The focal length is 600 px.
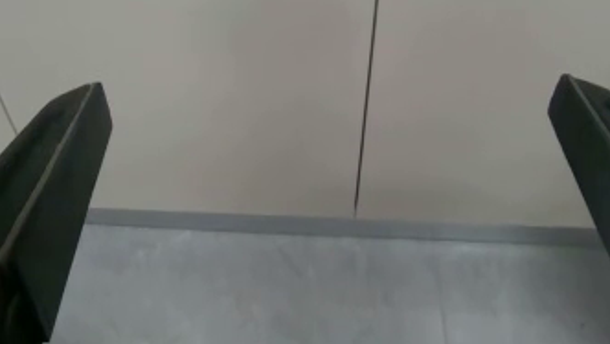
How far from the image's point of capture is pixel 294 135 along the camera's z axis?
0.68 m

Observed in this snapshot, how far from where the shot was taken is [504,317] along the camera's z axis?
0.80 m

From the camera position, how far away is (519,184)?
724 mm

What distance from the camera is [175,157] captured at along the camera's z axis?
716mm

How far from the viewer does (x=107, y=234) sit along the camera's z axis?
845 mm

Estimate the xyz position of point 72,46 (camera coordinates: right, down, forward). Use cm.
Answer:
(-24.0, -12.9, 60.0)

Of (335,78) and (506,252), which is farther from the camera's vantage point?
(506,252)

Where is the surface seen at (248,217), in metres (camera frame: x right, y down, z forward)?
(-0.079, 0.062, 0.832)

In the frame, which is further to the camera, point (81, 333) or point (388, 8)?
point (81, 333)

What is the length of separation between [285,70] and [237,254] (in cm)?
32.2

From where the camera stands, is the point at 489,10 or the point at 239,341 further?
the point at 239,341

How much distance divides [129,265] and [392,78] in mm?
448

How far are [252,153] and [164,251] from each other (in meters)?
0.23

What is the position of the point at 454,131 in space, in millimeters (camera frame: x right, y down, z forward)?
(164, -46, 665)

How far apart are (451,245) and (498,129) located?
0.806ft

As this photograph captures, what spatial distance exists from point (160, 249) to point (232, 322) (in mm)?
148

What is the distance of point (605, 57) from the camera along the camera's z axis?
1.920 ft

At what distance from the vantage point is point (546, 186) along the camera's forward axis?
72.4cm

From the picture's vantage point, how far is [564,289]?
0.82 m

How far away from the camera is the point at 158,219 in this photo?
84.7cm

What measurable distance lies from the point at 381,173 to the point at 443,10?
0.23m
